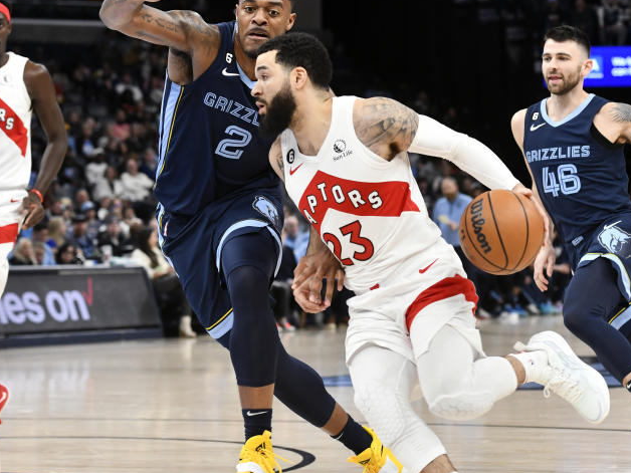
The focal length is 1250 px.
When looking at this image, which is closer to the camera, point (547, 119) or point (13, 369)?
point (547, 119)

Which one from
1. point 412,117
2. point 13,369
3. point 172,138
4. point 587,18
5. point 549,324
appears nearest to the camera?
point 412,117

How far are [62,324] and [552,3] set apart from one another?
13.2m

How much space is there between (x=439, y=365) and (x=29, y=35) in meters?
22.3

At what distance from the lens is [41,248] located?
15417 millimetres

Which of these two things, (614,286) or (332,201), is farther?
(614,286)

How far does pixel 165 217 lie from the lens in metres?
5.00

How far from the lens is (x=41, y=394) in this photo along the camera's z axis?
9.05m

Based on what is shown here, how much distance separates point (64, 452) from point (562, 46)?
3.02 m

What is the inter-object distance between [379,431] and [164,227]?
1.44m

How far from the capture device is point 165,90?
16.7 ft

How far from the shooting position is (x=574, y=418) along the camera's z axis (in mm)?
6960

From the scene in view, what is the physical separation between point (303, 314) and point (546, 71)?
38.2ft

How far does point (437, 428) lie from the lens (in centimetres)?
669

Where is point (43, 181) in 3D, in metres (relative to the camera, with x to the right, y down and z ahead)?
(-1.43, -0.29, 6.62)

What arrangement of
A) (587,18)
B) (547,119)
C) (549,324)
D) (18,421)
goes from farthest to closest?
(587,18) > (549,324) > (18,421) > (547,119)

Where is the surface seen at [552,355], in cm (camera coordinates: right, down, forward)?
(83, 42, 440)

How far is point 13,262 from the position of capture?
1495 cm

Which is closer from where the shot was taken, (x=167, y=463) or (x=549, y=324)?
(x=167, y=463)

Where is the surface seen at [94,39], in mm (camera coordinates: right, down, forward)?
(-4537, -4050, 25912)

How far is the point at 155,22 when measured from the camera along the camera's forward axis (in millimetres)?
4576

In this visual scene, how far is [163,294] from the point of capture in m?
16.2

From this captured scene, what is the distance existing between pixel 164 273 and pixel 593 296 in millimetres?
11211
